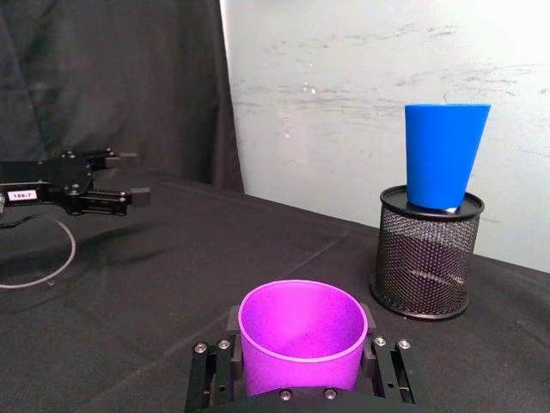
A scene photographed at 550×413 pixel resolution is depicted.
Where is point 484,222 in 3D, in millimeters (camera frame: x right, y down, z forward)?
(395, 29, 632)

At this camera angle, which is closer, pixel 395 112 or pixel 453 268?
pixel 453 268

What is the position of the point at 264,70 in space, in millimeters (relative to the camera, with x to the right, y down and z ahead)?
(-27, -367, 907)

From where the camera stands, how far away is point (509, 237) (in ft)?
2.004

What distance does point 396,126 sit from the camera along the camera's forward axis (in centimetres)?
69.9

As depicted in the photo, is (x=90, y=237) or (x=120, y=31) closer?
(x=90, y=237)

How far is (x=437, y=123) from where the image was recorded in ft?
0.823

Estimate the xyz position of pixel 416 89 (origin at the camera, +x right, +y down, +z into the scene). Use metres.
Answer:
(0.275, -0.228, 0.651)

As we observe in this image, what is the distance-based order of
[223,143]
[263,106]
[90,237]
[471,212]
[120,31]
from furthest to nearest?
[223,143], [263,106], [120,31], [90,237], [471,212]

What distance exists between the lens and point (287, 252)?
41.9cm

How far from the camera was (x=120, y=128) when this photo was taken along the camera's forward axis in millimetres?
794

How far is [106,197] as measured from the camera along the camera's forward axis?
33.0 centimetres

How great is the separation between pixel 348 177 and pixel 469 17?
1.256 ft

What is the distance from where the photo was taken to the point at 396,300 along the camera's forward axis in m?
0.300

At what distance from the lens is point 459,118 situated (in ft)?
0.801

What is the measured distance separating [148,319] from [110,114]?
62.6 cm

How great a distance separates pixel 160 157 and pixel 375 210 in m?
0.556

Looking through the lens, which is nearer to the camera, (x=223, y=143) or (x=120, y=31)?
(x=120, y=31)

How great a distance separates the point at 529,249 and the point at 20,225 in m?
0.850

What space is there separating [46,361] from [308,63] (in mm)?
762

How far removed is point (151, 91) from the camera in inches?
32.39

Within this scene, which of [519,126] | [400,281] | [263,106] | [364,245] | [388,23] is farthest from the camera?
[263,106]

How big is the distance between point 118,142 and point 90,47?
0.206 meters
